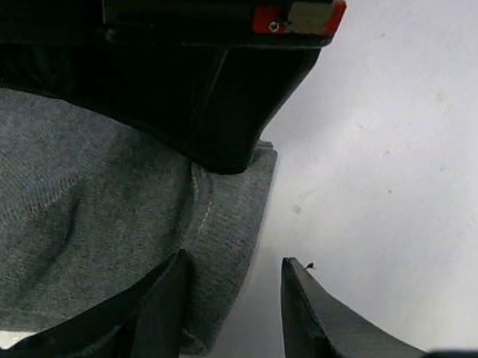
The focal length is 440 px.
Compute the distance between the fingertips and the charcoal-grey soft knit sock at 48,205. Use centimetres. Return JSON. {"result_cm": 6.8}
